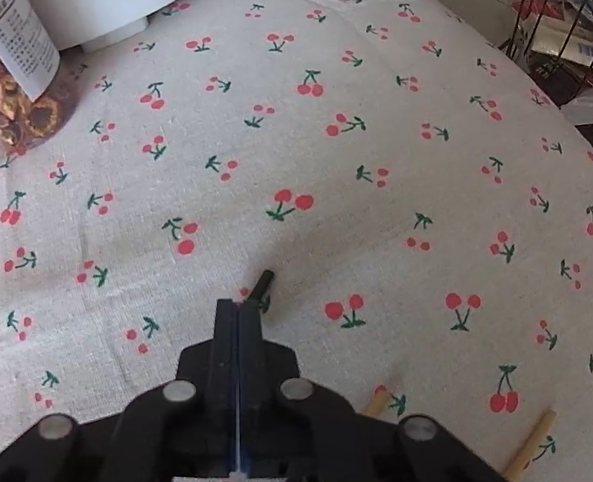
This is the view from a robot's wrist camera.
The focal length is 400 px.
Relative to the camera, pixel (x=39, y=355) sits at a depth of 12 cm.
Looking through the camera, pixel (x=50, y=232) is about 14 cm away.
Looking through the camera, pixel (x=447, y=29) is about 19 cm away.
